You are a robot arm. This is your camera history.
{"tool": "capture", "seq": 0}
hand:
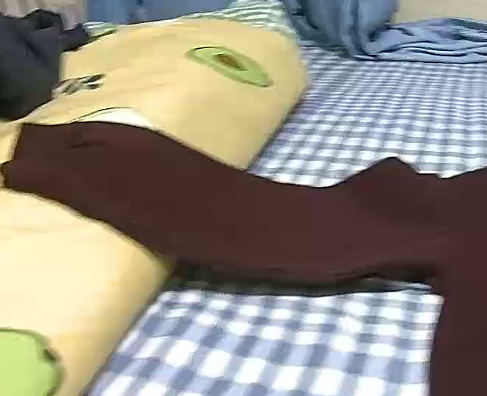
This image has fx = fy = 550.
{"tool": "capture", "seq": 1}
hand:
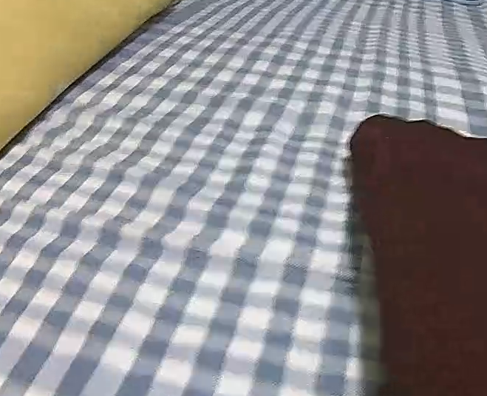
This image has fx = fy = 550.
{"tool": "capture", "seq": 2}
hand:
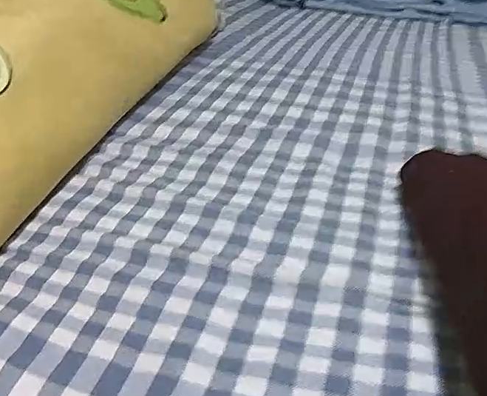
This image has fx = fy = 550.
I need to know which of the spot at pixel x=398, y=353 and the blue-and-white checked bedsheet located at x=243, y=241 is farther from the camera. the blue-and-white checked bedsheet located at x=243, y=241
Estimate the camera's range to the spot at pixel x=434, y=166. 41.5 cm
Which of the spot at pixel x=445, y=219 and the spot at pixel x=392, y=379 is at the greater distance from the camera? the spot at pixel x=445, y=219
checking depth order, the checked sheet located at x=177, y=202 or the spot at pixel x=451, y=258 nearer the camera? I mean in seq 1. the spot at pixel x=451, y=258
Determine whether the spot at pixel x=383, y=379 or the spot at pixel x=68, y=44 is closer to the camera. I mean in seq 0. the spot at pixel x=383, y=379
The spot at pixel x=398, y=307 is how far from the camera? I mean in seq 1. 25.5 cm
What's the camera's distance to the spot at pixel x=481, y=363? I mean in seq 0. 34.7 cm
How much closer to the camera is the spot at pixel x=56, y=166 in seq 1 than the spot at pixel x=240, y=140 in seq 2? 13.5 cm
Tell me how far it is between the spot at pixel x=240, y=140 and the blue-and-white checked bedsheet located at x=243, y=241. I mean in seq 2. 18.1 cm
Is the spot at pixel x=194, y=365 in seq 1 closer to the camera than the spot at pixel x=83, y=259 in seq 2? yes
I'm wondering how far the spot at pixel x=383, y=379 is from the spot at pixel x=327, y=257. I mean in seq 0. 13.8 cm
